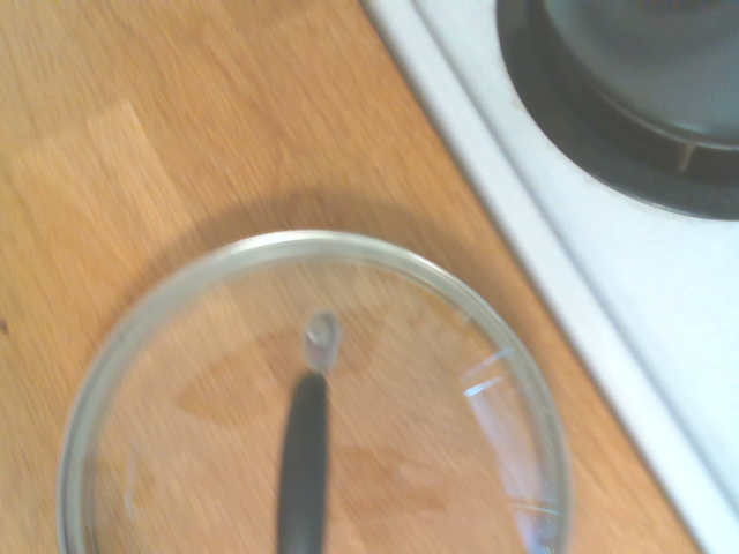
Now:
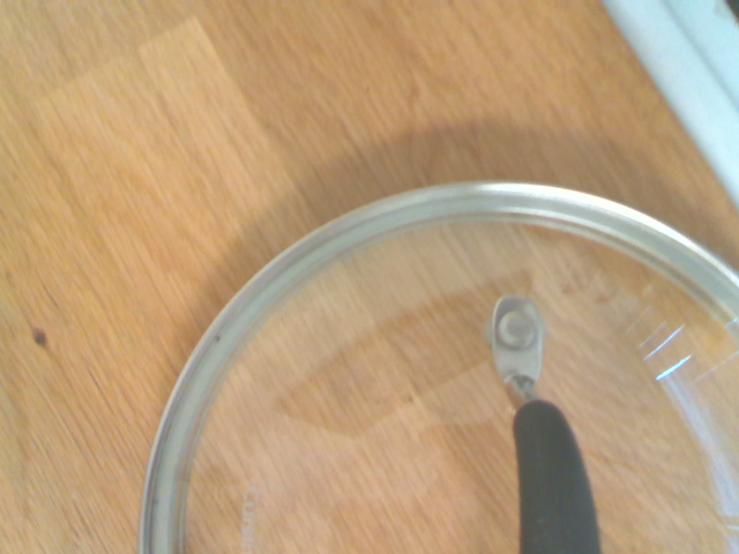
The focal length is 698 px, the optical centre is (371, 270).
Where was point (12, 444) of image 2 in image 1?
out of view
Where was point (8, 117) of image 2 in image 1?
out of view
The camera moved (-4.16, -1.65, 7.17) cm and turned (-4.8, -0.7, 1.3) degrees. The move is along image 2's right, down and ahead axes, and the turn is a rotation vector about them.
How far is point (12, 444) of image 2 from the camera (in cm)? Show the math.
Same point in image 1: out of view, so can't triangulate
Depth ~ 15.8 cm
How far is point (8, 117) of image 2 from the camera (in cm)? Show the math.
Same point in image 1: out of view, so can't triangulate
Depth ~ 16.5 cm
